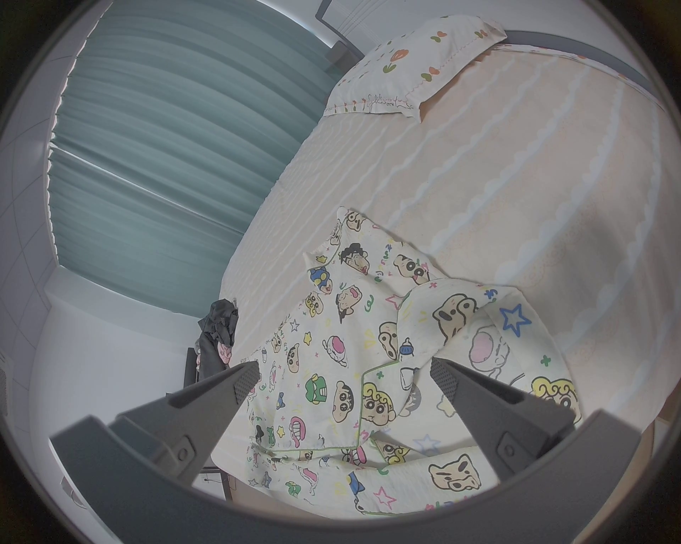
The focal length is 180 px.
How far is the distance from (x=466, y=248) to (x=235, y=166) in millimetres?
1624

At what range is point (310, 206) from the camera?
0.492 meters

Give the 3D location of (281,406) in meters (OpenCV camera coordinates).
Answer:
(-0.112, 0.256, 0.295)

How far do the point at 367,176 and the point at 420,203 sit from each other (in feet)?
0.516

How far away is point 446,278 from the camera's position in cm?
16.6

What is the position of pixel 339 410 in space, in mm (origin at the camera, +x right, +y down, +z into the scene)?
(-1, 179, 204)

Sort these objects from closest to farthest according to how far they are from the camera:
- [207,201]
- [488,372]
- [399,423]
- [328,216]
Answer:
[488,372]
[399,423]
[328,216]
[207,201]

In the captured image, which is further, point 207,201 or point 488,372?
point 207,201

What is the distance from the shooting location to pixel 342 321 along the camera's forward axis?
249mm

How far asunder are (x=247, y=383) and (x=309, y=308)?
249 millimetres

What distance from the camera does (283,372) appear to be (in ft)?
1.096

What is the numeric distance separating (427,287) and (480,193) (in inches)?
4.94

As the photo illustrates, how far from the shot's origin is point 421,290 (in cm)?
17.6

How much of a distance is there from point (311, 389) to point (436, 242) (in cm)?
27.9

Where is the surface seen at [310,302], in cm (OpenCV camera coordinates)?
(-5.4, 5.3, 32.6)

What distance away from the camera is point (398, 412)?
0.159 meters

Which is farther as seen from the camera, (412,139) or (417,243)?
(412,139)

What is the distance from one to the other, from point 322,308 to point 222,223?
5.462ft

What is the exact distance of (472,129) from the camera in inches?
7.34

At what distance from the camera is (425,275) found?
0.182 m

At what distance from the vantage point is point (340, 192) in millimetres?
394

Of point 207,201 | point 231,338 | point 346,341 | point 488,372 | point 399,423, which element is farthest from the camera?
point 207,201

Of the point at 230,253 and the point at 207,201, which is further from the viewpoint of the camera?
the point at 230,253
